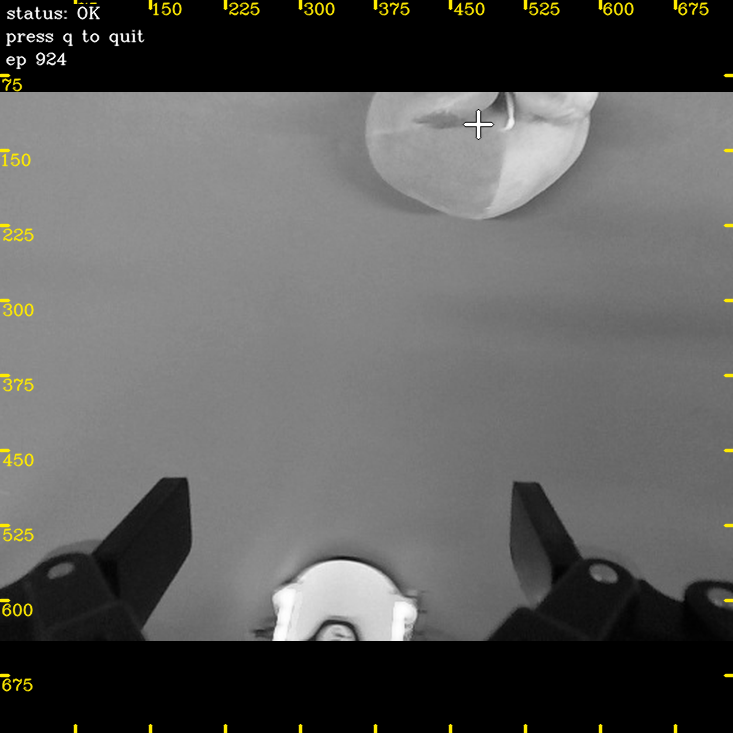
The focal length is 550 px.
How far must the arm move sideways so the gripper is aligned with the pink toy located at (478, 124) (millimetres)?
74 right

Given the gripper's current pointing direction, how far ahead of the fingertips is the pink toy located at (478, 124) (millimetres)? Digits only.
228

